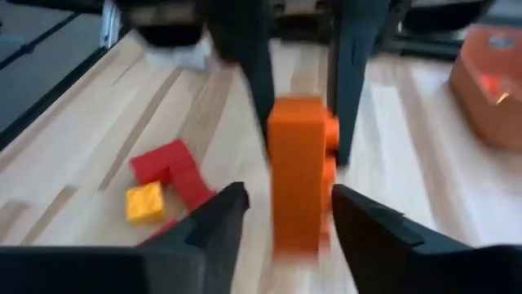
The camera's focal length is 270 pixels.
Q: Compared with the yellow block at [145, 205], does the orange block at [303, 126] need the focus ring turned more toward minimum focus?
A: Yes
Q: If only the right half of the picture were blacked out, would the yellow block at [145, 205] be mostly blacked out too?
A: No
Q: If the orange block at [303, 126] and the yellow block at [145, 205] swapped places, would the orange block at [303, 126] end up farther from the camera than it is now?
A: Yes
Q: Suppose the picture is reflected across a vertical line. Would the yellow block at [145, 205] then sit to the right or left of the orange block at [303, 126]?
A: Right
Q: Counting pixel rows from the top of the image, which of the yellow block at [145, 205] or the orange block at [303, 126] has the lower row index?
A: The orange block
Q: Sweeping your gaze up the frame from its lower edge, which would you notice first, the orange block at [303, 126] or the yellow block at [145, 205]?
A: The yellow block
